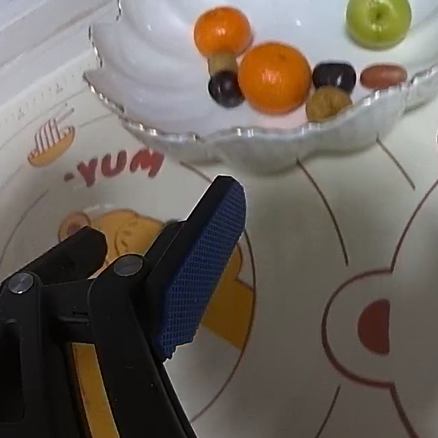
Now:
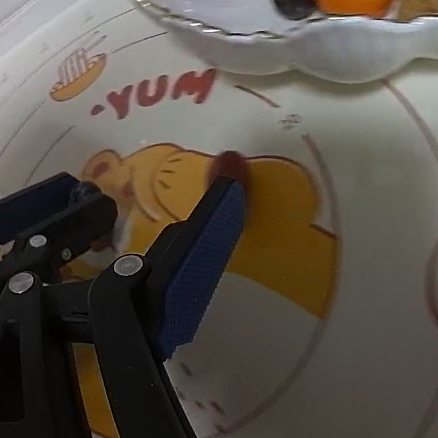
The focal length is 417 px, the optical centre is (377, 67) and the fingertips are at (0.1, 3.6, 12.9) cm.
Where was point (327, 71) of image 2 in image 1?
[248, 160]
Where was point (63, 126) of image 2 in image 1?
[40, 189]
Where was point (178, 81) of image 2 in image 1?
[135, 156]
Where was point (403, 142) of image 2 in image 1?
[309, 215]
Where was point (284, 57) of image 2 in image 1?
[212, 151]
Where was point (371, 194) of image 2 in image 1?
[282, 256]
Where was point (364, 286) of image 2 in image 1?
[274, 327]
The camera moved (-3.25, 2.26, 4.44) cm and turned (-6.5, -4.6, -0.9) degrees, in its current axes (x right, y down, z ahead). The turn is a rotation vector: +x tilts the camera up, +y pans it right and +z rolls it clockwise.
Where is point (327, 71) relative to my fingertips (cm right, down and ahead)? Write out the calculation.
In image 1: (248, 160)
Lens distortion: too large to triangulate
Estimated depth ≈ 16.7 cm
Right of the camera = (x − centre x) × depth / focal length = (327 − 377) × 16.7 / 417 = -2.0 cm
Down from the camera = (y − centre y) × depth / focal length = (71 − 67) × 16.7 / 417 = 0.2 cm
From the fingertips = (right, down, depth) − fingertips = (-2.0, 0.2, 16.7) − (0.1, 3.6, 12.9) = (-2.1, -3.4, 3.8) cm
Would closing now pinch that exact spot? no
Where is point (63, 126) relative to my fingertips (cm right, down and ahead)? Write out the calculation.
In image 1: (40, 189)
Lens distortion: too large to triangulate
Estimated depth ≈ 20.7 cm
Right of the camera ≈ -19.9 cm
Down from the camera ≈ 3.7 cm
From the fingertips = (right, down, depth) − fingertips = (-19.9, 3.7, 20.7) − (0.1, 3.6, 12.9) = (-20.0, 0.1, 7.8) cm
Would closing now pinch that exact spot? no
